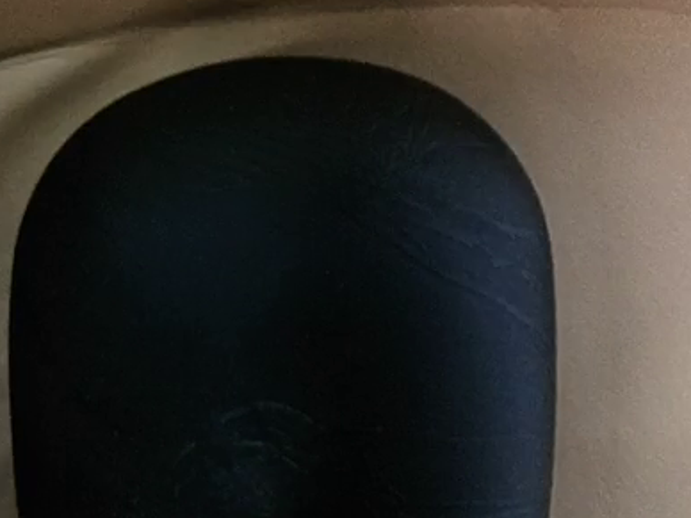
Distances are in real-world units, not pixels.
The direct distance between pixel column 146, row 285 and pixel column 512, row 127 works out to 7.2 centimeters.
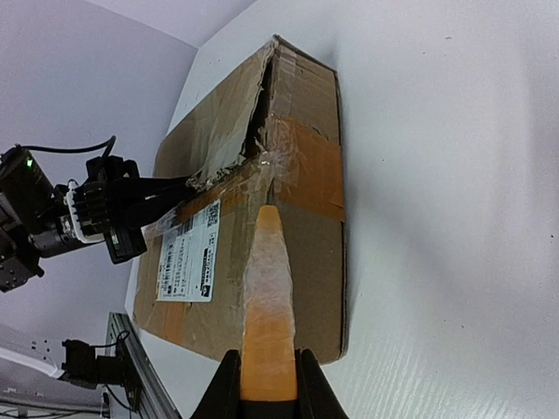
The direct distance between pixel column 76, row 365 and pixel column 465, row 166 works out to 63.7 centimeters.
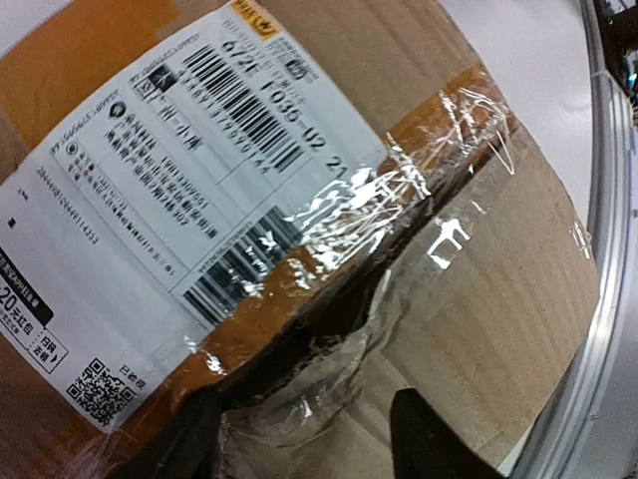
The direct distance between pixel column 291, row 332 and pixel column 106, row 358 works out to 5.3 centimeters.
